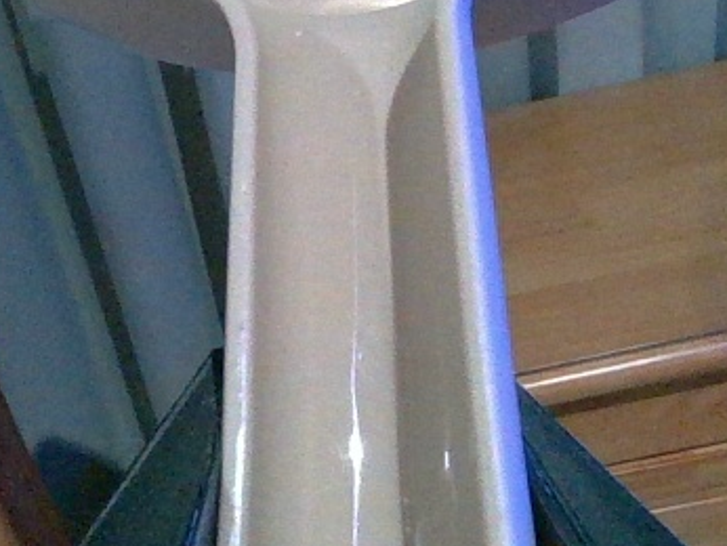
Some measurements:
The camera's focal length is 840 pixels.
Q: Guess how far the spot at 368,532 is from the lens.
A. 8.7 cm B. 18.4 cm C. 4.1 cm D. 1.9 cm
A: A
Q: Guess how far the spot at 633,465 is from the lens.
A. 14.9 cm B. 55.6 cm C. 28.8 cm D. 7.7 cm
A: B
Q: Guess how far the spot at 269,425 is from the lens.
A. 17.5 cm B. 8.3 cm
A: B
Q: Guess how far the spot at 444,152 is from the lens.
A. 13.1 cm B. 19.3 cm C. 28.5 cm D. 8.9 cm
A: D
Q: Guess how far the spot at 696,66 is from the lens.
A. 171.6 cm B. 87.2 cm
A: B
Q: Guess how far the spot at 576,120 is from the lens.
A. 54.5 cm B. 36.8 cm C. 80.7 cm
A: C
